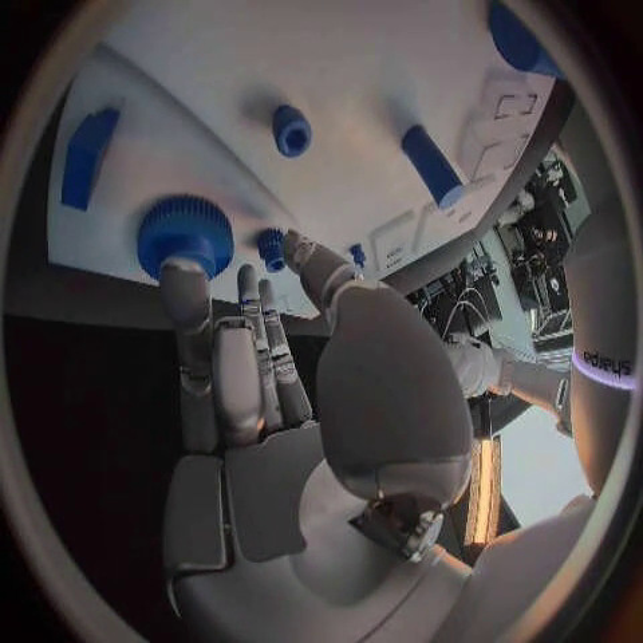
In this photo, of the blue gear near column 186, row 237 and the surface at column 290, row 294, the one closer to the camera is the blue gear near column 186, row 237.
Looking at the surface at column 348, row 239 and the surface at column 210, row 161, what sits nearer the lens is the surface at column 210, row 161.
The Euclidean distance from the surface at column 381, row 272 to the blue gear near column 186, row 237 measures 10.7 inches.
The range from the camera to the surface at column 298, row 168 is 3.2 inches.
